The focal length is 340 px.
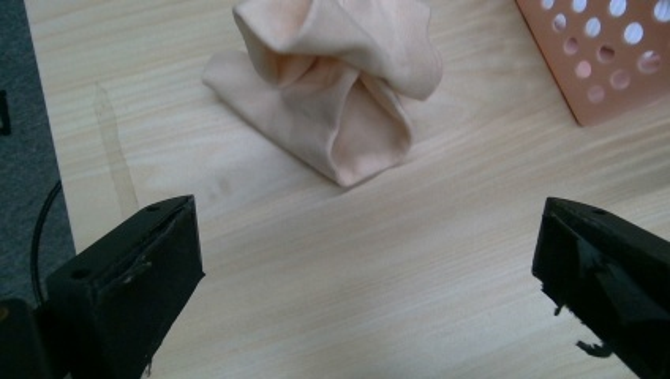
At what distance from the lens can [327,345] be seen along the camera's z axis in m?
0.177

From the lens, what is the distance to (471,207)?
0.634ft

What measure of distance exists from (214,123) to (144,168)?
45mm

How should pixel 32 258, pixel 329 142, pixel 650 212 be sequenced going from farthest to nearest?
pixel 32 258 → pixel 650 212 → pixel 329 142

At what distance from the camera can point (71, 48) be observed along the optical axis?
20.2cm

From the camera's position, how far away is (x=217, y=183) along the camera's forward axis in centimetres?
19.0

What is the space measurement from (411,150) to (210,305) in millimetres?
138

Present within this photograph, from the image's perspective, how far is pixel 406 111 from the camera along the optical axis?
0.202 metres

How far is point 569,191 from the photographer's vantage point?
19.7cm

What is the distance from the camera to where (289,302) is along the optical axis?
180 millimetres

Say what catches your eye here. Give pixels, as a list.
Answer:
- crumpled peach cloth (337, 87)

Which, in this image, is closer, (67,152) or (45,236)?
(67,152)

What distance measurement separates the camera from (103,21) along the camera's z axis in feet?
0.677

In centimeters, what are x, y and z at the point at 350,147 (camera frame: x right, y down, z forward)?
(0.8, -2.4, 19.4)

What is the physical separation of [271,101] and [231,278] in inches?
3.90

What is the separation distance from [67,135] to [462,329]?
0.797 feet

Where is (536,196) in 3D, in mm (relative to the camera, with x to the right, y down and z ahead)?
(116, 4, 196)

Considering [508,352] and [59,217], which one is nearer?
[508,352]
